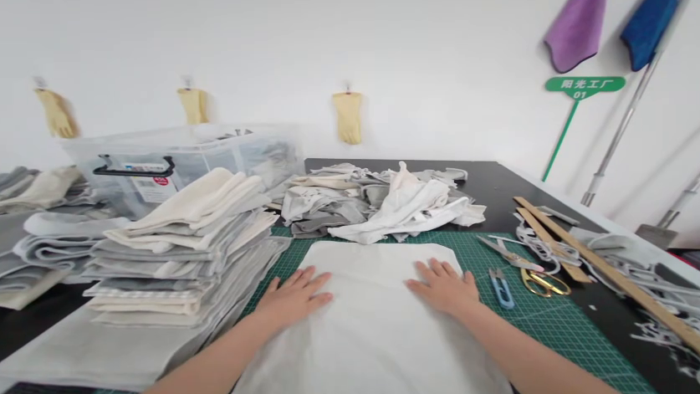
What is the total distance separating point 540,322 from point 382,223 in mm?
334

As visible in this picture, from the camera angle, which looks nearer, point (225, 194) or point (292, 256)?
point (225, 194)

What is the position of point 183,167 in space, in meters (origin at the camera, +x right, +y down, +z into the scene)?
(-0.398, -0.096, 0.645)

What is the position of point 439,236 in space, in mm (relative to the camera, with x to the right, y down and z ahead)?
(212, 122, 596)

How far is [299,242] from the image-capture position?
59.4 centimetres

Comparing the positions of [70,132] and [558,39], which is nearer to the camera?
[558,39]

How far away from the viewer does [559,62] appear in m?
0.956

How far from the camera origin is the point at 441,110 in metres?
1.093

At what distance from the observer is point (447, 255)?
20.13 inches

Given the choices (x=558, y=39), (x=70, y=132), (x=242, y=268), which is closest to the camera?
(x=242, y=268)

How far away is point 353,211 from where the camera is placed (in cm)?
68.7

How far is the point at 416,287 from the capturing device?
425 mm

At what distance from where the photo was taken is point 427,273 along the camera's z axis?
45.6cm

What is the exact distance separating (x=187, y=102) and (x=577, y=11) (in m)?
1.683

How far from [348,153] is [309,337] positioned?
1166 millimetres

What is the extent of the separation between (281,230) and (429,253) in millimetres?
355

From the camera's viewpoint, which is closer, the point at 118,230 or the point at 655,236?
the point at 118,230

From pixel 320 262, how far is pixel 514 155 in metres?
1.178

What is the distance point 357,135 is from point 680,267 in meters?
1.128

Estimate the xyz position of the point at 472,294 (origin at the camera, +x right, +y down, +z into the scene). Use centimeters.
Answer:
(19.2, 20.1, 39.6)

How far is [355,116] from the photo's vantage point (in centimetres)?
117.4

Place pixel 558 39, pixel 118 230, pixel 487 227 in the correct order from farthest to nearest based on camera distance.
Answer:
1. pixel 558 39
2. pixel 487 227
3. pixel 118 230

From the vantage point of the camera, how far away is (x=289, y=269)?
50.3 cm
